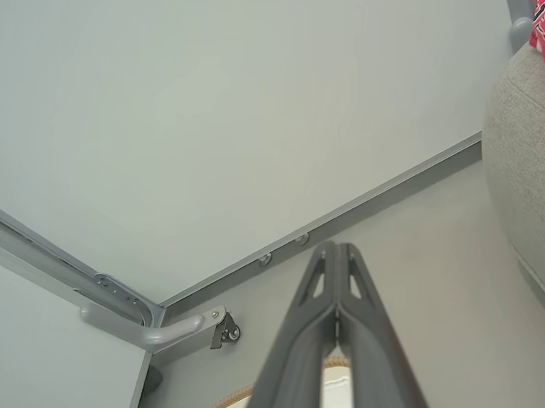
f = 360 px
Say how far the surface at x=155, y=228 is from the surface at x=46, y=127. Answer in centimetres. 26.0 cm
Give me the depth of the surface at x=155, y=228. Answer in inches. 30.6 in
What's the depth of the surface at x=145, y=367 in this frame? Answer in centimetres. 78.2 cm
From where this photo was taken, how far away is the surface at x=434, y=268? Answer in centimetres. 57.8 cm
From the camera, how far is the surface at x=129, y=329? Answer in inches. 30.6 in
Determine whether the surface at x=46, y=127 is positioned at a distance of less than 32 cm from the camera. no
